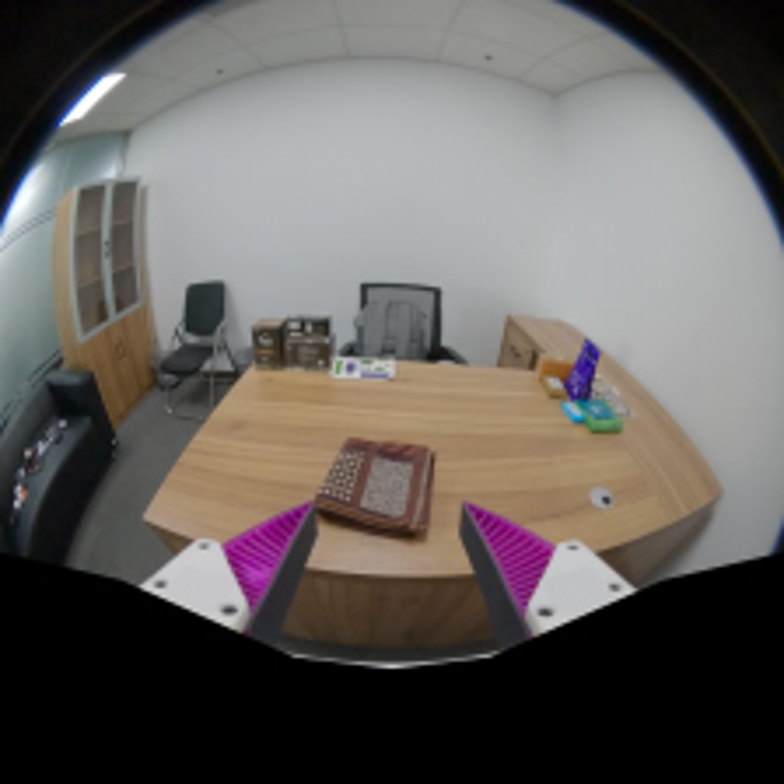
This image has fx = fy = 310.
| the brown checked towel @ 383,484 width across | 0.179 m |
| lens-to-brown checked towel @ 383,484 distance | 0.511 m |
